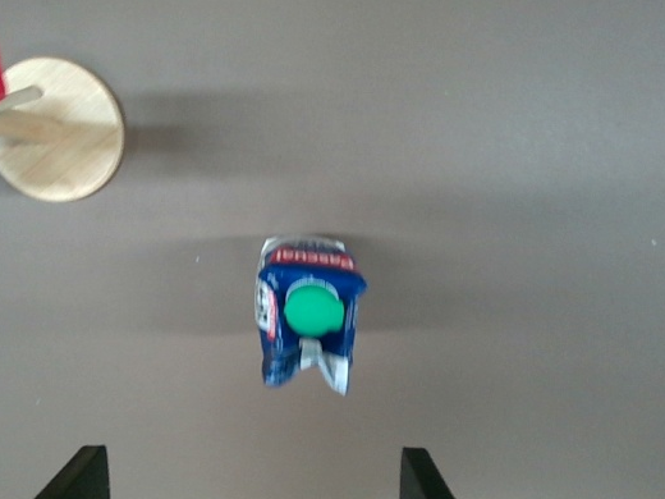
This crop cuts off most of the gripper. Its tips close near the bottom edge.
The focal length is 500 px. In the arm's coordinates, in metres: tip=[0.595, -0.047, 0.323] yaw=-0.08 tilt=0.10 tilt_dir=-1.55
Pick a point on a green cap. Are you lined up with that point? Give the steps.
Green cap: pixel (313, 310)
Where the gripper would land: (266, 345)
Error right in the picture ≈ 0.029 m
Error up in the picture ≈ 0.023 m
Picture right, in the arm's axes = (cos(yaw), sin(yaw)) = (cos(-0.08), sin(-0.08)) = (0.997, -0.080)
Picture up, in the arm's axes = (-sin(yaw), cos(yaw)) = (0.080, 0.997)
Move = error right × picture right + error up × picture up = 0.029 × (0.997, -0.080) + 0.023 × (0.080, 0.997) = (0.031, 0.021) m
Goal = tip + move = (0.595, -0.047) + (0.031, 0.021) = (0.626, -0.026) m
Distance to move = √(0.031² + 0.021²) = 0.037 m
Lined up (within 0.02 m)? 0.037 ≥ 0.02, so no
